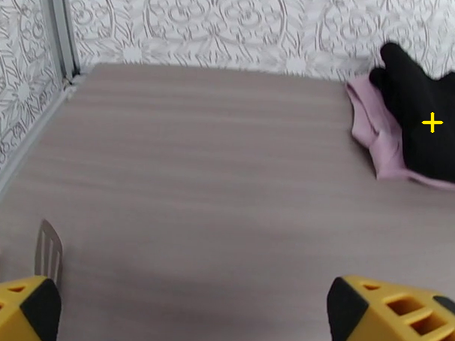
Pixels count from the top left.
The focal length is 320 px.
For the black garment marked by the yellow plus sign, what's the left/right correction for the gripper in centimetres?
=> I'd say 24.2 cm right.
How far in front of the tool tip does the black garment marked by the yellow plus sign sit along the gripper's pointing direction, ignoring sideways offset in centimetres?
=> Something like 16.2 cm.
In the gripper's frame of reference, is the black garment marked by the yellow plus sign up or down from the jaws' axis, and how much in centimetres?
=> 0.2 cm up in the wrist view.
